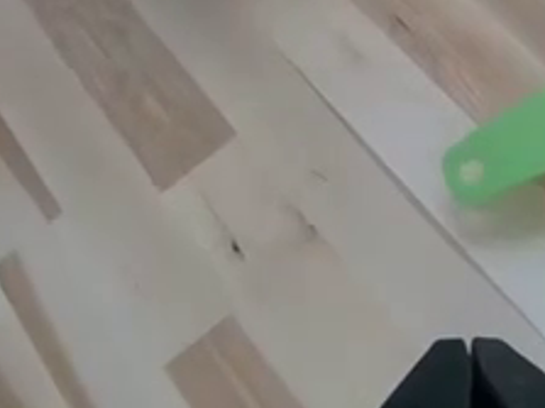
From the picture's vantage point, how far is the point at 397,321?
0.331m

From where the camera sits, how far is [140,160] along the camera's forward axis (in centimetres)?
40.8

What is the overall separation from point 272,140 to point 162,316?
0.097 metres

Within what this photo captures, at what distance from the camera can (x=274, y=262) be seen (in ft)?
1.184

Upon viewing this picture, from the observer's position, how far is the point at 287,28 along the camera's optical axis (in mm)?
414

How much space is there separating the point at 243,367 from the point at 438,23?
0.190 metres

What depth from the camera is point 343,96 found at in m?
0.386

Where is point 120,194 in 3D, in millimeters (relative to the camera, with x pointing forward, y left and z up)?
(403, 72, 4)

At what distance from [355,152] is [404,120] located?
0.027 meters

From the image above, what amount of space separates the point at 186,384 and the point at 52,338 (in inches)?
2.85

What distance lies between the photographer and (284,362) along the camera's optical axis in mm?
340

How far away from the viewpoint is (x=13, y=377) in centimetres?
38.0

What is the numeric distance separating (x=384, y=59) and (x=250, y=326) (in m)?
0.144

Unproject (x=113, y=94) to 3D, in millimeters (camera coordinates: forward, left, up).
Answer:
(431, 80, 57)

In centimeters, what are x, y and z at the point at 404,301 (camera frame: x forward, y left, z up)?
(33.3, -5.7, -4.2)

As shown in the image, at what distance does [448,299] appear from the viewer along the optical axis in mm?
327

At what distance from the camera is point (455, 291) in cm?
32.8

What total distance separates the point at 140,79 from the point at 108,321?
0.130 meters
